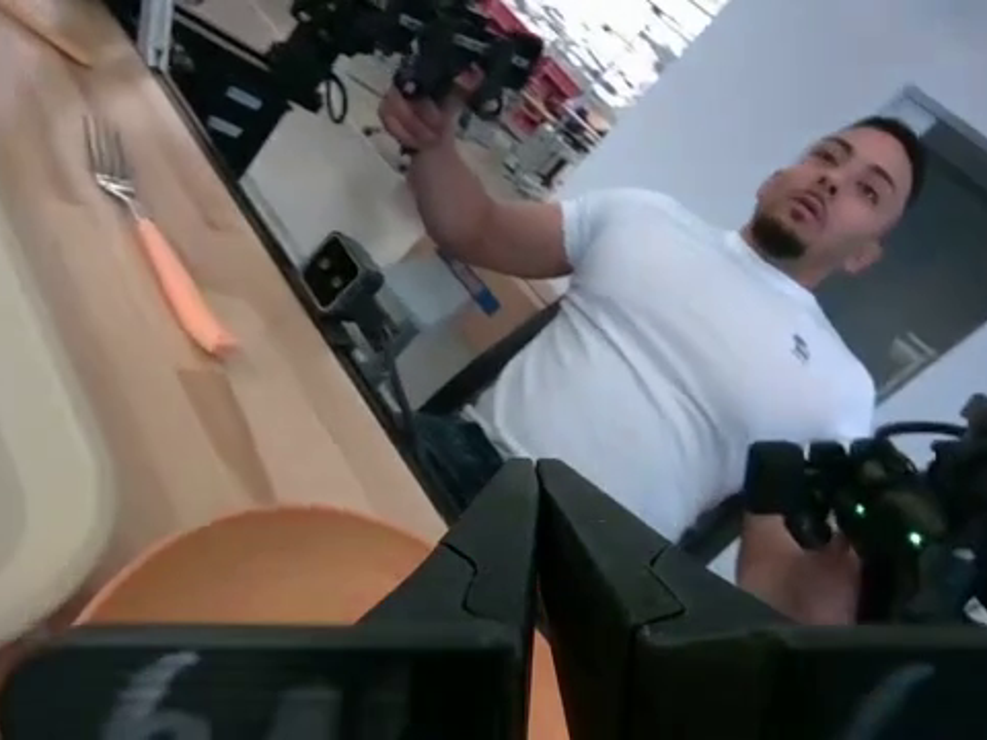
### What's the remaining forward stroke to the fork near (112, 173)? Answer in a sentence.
The forward distance from the fingertips along the approach axis to the fork near (112, 173) is 34.9 cm.

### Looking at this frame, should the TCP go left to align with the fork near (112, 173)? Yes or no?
Yes.

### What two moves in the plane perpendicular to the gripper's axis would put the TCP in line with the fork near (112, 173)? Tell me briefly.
Move 24.9 cm to the left and 3.2 cm up.

